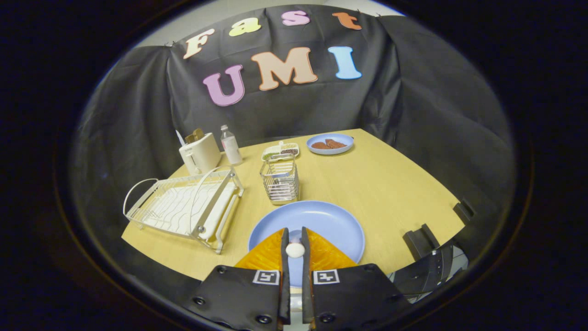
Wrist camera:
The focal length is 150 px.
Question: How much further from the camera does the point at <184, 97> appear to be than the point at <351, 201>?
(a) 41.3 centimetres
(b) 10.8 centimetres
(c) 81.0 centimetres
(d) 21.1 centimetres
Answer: a

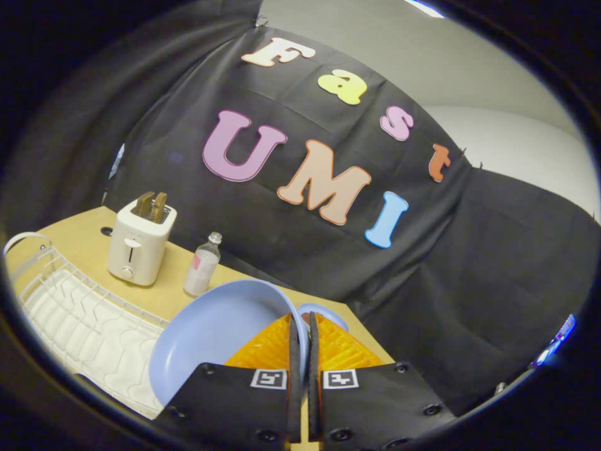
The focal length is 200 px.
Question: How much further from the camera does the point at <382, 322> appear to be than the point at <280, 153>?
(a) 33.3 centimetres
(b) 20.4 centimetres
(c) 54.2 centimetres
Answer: b

